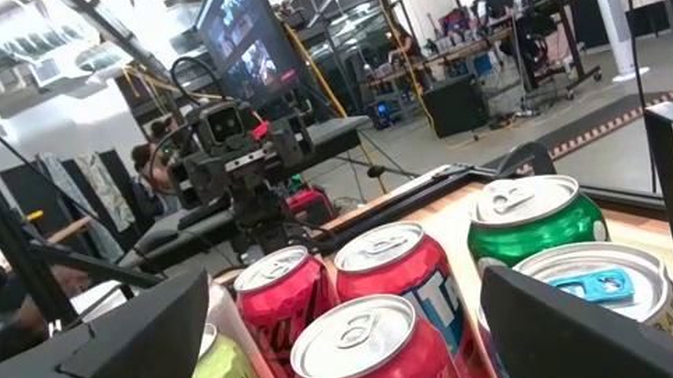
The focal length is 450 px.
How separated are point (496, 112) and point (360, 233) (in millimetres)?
4157

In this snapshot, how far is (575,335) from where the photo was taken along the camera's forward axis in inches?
3.05

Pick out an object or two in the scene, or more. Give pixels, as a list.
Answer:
- blue-topped can [591,286]

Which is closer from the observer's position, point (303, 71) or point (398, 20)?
point (303, 71)

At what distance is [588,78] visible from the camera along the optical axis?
456.3 cm

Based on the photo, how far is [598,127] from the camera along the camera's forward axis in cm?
330.9

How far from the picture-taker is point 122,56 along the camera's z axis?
454.5 centimetres

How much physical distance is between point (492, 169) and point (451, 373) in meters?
0.657

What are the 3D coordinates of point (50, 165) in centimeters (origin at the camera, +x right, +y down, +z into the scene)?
(-244.6, -20.4, 372.7)

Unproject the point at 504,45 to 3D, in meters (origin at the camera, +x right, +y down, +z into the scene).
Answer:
(1.583, -1.356, 4.436)

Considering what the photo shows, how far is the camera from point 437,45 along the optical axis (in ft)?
16.020

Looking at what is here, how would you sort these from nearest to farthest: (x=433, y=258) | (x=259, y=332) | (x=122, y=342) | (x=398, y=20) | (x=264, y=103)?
(x=122, y=342) → (x=433, y=258) → (x=259, y=332) → (x=264, y=103) → (x=398, y=20)

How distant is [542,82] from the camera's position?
463.3 centimetres

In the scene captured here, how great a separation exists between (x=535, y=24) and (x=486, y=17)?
0.432 m

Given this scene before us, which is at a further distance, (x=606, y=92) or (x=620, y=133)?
(x=606, y=92)

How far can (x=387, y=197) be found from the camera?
881 millimetres

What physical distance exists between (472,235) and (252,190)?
514mm

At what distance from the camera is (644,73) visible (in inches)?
154.59
